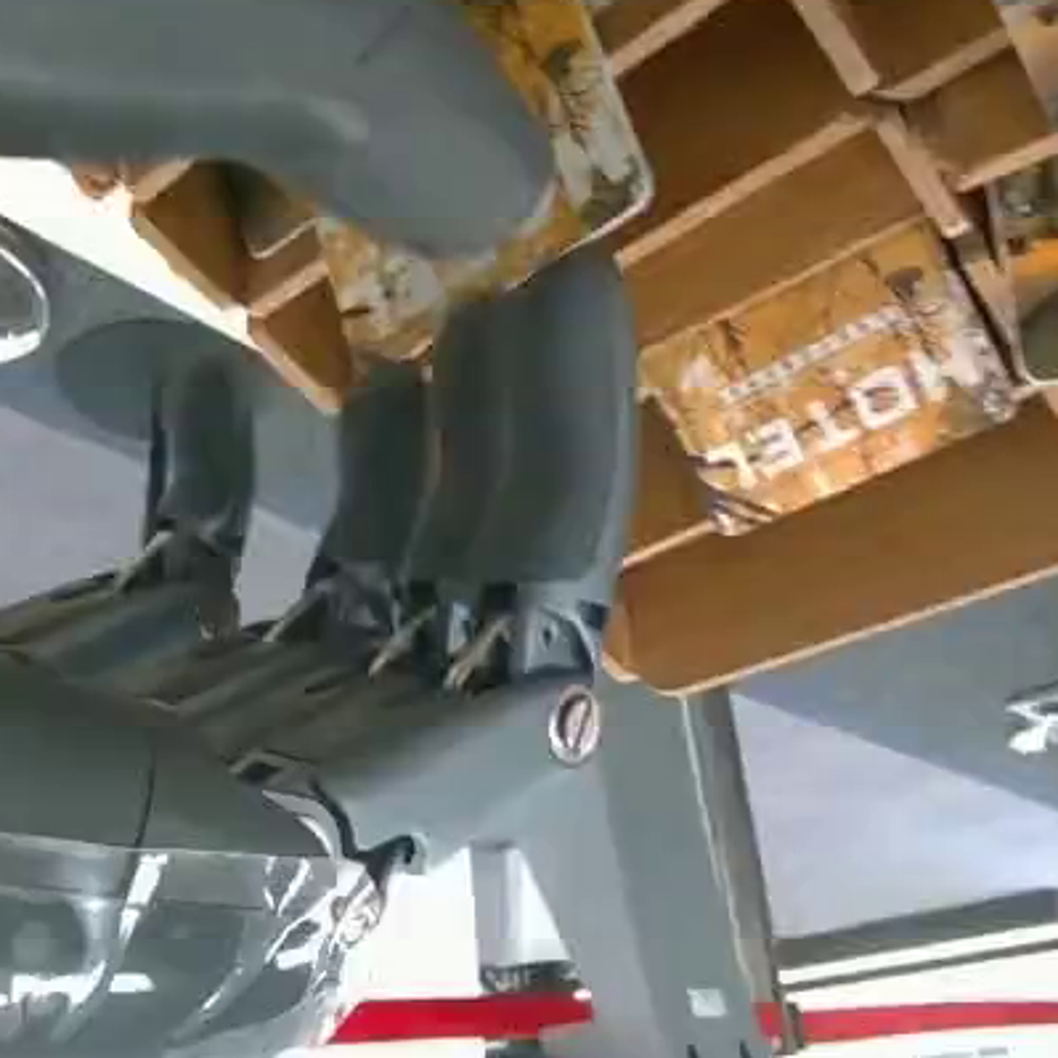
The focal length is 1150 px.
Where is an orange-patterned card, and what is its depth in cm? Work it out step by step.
Location: (841, 377)
Opposite edges: (688, 447), (980, 313)
Size in the image = √((980 - 688)² + (447 - 313)²) = 321 px
Actual size ≈ 5.4 cm
Depth = focal length · actual size / size in the image = 1150 · 5.4 / 321 = 19.3 cm
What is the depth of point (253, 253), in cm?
19.7
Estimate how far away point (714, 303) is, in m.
0.197
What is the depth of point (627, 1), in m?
0.162
